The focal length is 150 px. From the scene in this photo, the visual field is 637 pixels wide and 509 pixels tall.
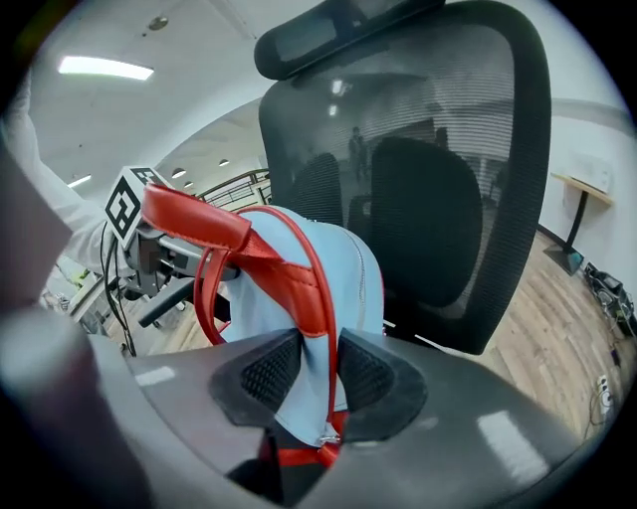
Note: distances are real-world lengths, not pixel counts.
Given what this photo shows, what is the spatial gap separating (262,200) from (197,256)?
289.7 cm

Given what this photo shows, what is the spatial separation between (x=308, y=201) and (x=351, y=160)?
0.376ft

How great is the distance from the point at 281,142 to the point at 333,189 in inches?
6.57

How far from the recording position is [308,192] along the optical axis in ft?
0.899

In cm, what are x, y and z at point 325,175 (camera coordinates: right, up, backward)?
(1.2, 13.3, -23.6)

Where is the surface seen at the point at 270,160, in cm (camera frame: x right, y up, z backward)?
(-11.6, 22.4, -31.7)

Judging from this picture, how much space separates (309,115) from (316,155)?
0.074 m

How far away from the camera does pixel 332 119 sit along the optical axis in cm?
18.4

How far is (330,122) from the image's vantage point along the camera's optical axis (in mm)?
188

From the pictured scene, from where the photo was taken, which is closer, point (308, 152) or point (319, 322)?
point (319, 322)

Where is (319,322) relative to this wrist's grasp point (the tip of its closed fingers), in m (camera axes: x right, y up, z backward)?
(0.008, 0.004, 0.006)

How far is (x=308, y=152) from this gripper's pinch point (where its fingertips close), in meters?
0.267

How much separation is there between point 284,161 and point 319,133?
10.5 centimetres

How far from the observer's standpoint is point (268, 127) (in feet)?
0.913

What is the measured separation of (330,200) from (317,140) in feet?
0.344

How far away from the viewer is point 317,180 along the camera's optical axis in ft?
0.826

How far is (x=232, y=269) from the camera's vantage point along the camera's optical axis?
0.585ft

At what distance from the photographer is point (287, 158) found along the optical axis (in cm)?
27.2

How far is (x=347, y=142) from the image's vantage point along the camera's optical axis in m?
0.190

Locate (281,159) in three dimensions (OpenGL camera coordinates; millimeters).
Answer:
(-80, 202, -285)

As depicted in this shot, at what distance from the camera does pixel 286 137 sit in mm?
254
